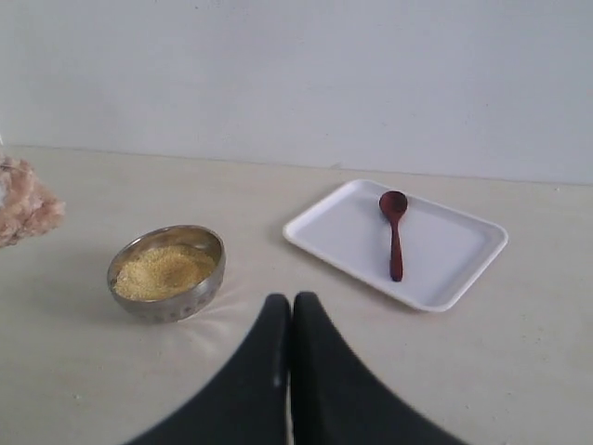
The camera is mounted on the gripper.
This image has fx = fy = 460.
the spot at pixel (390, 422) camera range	66mm.
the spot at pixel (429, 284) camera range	564mm.
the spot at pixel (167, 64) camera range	809mm.
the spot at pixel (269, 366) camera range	82mm.
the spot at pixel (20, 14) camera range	841mm.
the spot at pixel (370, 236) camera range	654mm.
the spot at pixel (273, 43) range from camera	723mm.
